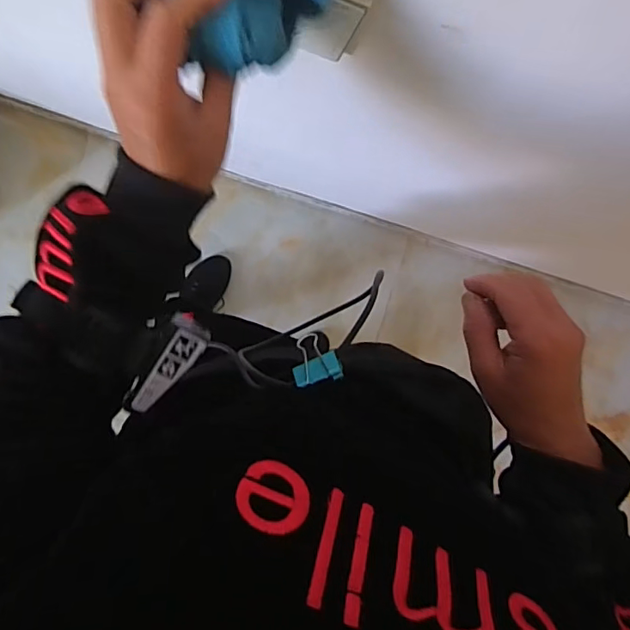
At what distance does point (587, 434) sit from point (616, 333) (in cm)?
134.0

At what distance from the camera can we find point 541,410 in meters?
0.341

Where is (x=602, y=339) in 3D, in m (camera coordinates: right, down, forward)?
(0.809, 0.069, 1.514)

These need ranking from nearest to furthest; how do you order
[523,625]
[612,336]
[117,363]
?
[523,625]
[117,363]
[612,336]

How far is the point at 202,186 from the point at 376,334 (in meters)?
1.115

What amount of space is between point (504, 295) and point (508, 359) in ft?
0.138

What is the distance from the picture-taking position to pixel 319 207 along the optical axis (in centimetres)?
125.2

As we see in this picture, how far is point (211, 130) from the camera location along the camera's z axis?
289mm

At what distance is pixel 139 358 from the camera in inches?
14.13

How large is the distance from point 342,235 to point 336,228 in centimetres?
2.4

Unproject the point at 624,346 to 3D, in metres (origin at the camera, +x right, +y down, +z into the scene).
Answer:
(0.874, 0.089, 1.527)

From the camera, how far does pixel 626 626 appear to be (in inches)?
12.62

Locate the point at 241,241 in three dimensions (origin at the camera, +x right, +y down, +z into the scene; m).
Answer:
(-0.186, -0.184, 1.300)

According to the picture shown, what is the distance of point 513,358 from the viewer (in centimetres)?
34.4

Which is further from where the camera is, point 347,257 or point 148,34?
point 347,257

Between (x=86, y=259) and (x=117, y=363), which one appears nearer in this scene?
(x=86, y=259)

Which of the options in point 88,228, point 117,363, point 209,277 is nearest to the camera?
point 88,228

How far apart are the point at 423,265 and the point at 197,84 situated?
1.133 m

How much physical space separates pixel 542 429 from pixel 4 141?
51.93 inches

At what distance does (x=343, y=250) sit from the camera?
4.295ft

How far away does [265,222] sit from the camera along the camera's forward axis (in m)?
1.295

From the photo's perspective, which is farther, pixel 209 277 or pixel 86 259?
pixel 209 277

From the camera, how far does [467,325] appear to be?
37.2cm
